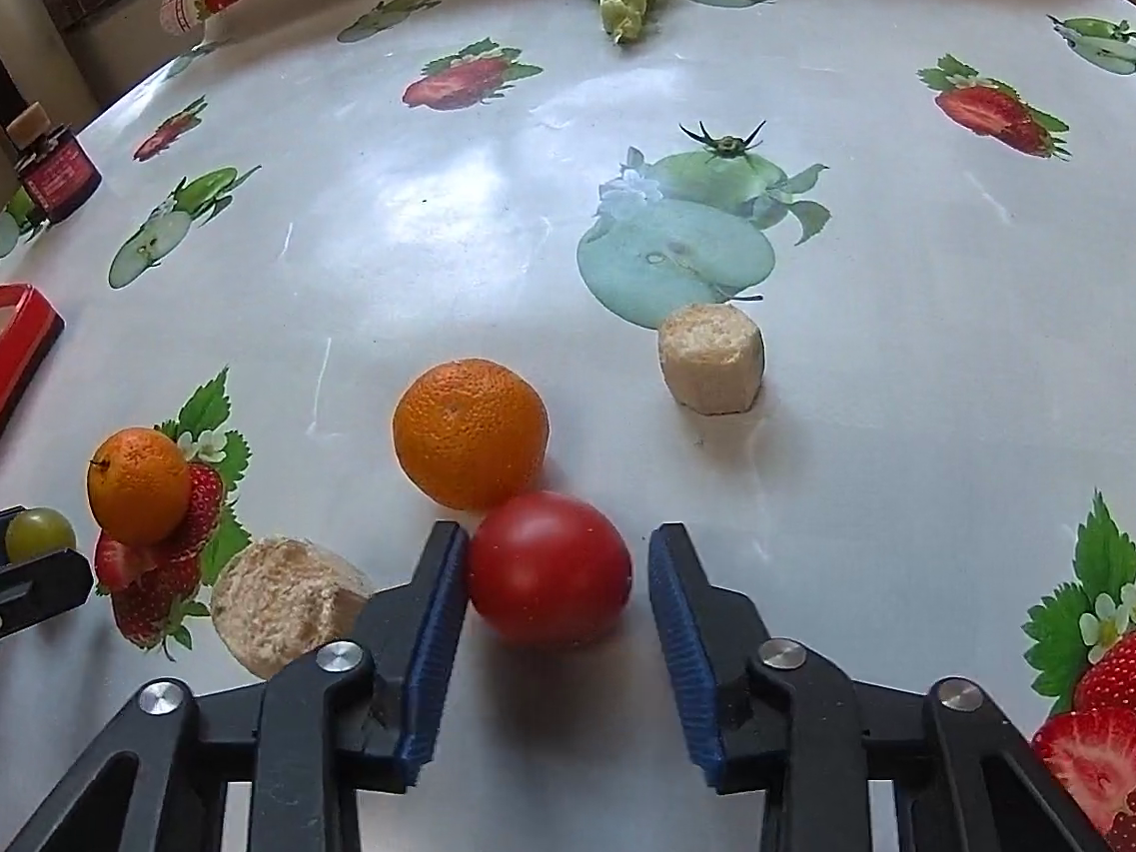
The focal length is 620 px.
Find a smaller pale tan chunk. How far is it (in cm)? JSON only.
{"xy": [708, 349], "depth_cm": 13.9}
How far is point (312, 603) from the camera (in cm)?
10.9
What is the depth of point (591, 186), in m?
0.214
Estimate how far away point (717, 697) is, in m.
0.073
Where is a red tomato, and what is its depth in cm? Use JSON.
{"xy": [548, 560], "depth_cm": 10.9}
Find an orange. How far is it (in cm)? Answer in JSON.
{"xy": [470, 426], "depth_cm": 12.8}
